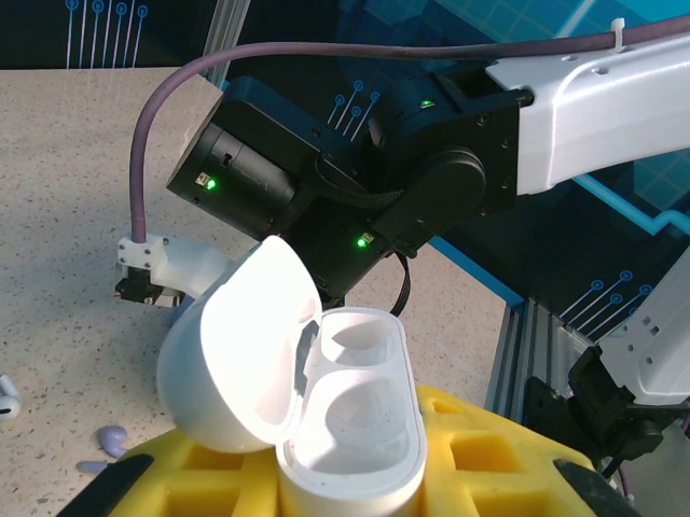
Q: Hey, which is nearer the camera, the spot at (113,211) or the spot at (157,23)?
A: Of the spot at (113,211) and the spot at (157,23), the lower depth value goes to the spot at (113,211).
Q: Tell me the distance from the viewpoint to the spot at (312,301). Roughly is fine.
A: From the viewpoint of this photo, the spot at (312,301) is 4 inches away.
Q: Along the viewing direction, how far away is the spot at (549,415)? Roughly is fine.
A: The z-distance from the camera to the spot at (549,415) is 18 inches.
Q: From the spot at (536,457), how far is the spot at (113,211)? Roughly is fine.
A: A straight line from the spot at (536,457) to the spot at (113,211) would be 18 inches long.
